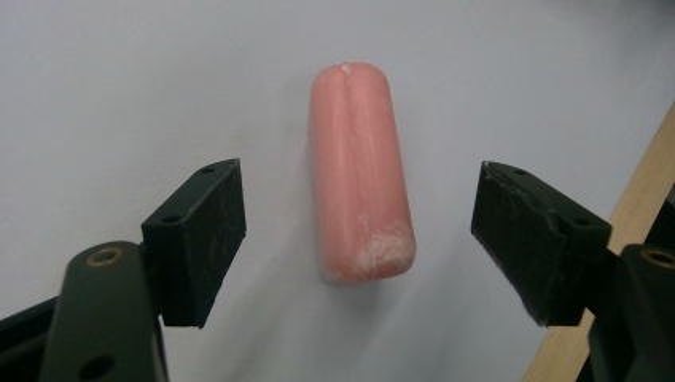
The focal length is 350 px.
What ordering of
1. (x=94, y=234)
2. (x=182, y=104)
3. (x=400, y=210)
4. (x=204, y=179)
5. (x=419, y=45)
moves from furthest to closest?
1. (x=419, y=45)
2. (x=182, y=104)
3. (x=94, y=234)
4. (x=400, y=210)
5. (x=204, y=179)

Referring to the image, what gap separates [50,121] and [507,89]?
0.237 metres

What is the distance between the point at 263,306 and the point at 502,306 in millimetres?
109

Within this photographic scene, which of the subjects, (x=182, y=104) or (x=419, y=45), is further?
(x=419, y=45)

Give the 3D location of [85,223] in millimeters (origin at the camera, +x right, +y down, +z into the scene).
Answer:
(-111, 14, 151)

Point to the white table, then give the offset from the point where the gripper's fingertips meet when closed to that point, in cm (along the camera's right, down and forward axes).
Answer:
[120,78], offset (-11.5, -5.2, 6.6)

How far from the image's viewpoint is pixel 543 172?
18.3 cm

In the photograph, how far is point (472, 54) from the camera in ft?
0.655

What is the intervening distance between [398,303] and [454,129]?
0.095m

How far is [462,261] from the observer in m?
0.164

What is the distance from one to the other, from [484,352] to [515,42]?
175 millimetres

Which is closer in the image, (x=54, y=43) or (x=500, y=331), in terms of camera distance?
(x=500, y=331)

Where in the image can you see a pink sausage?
(358,171)

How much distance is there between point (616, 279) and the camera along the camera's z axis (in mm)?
68

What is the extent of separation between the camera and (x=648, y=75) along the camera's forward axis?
212mm

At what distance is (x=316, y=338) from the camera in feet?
0.482

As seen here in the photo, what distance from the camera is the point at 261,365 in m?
0.142

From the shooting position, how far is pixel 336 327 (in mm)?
149

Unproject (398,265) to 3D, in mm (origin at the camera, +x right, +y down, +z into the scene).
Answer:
(19, 23, 109)
